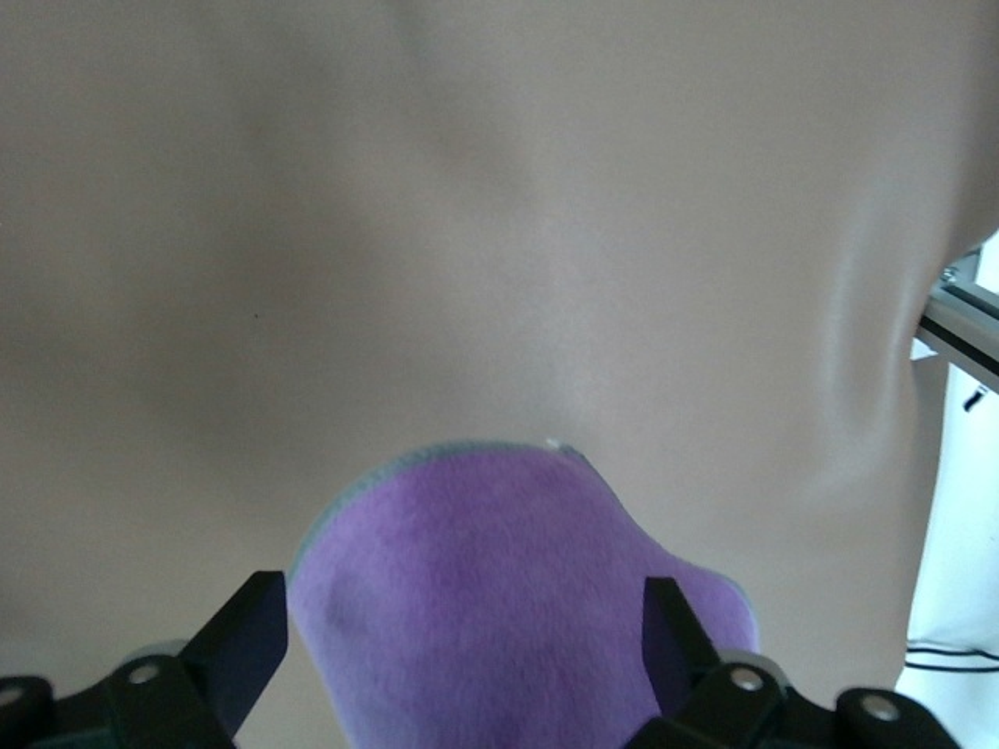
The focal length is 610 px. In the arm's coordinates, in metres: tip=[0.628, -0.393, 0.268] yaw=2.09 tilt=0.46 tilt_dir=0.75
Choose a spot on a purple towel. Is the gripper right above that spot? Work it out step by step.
Purple towel: pixel (465, 584)
Spot straight below the gripper: (466, 609)
Error right in the picture ~ 0.000 m
Error up in the picture ~ 0.002 m
Picture right, in the arm's axes = (cos(yaw), sin(yaw)) = (cos(2.09), sin(2.09)) = (-0.496, 0.868)
Picture up, in the arm's axes = (-sin(yaw), cos(yaw)) = (-0.868, -0.496)
Move = error right * picture right + error up * picture up = 0.000 * (-0.496, 0.868) + 0.002 * (-0.868, -0.496) = (-0.002, -0.001) m
Goal = tip + move = (0.628, -0.393) + (-0.002, -0.001) = (0.626, -0.394) m
Distance to move = sqrt((-0.002)**2 + (-0.001)**2) = 0.002 m
Lined up (within 0.02 m)? 0.002 < 0.02, so yes
